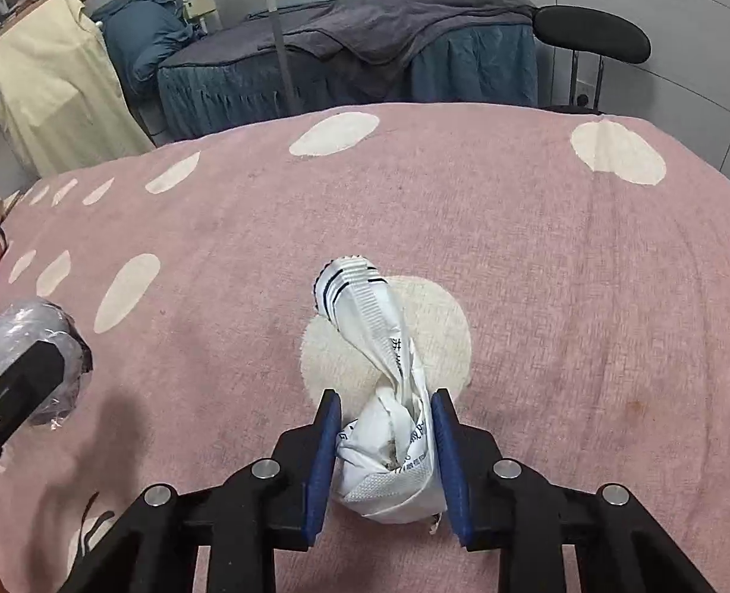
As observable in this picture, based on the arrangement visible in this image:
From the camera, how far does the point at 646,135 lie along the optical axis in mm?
179

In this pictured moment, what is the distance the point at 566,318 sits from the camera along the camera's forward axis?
0.129 metres

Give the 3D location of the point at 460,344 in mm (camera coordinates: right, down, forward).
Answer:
(37, 19, 137)

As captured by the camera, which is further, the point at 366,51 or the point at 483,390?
the point at 366,51

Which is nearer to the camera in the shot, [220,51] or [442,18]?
[442,18]

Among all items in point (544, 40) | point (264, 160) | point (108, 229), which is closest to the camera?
point (264, 160)

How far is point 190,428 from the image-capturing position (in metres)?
0.143

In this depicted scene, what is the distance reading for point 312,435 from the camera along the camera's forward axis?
0.301 ft

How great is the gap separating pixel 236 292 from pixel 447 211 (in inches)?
4.52

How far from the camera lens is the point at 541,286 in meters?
0.139

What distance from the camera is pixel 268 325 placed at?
0.537 feet

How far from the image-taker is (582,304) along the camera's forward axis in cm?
12.9

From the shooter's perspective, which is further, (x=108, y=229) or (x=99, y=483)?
(x=108, y=229)

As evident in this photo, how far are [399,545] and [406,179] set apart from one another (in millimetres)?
180

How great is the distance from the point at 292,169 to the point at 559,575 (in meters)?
0.256

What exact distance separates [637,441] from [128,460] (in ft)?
0.725

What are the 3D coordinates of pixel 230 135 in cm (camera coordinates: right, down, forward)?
(-14.4, -17.1, 34.6)

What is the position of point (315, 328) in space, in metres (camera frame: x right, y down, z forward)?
(-0.021, 0.014, 0.155)

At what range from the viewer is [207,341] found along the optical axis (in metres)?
0.169

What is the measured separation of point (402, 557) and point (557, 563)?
0.083 metres

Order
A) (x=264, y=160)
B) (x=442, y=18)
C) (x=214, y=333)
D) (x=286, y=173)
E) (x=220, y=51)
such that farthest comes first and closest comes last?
(x=220, y=51)
(x=442, y=18)
(x=264, y=160)
(x=286, y=173)
(x=214, y=333)

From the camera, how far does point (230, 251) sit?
0.673 feet
